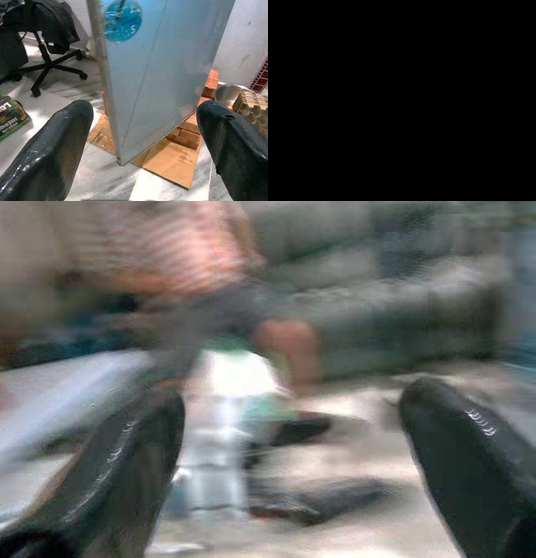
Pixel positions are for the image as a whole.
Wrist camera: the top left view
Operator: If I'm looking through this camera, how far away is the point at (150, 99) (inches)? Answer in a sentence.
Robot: The range from the camera to the point at (150, 99) is 19.7 in.
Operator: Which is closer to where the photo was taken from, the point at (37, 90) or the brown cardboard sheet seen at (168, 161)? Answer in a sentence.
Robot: Between the point at (37, 90) and the brown cardboard sheet seen at (168, 161), the one closer to the camera is the brown cardboard sheet seen at (168, 161).
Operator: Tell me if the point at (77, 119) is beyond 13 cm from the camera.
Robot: no
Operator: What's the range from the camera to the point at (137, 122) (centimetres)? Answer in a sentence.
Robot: Seen from the camera, the point at (137, 122) lies at a depth of 52.5 cm.
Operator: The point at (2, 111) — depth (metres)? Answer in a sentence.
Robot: Looking through the camera, the point at (2, 111) is about 0.923 m away.
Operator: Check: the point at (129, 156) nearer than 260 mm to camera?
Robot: no
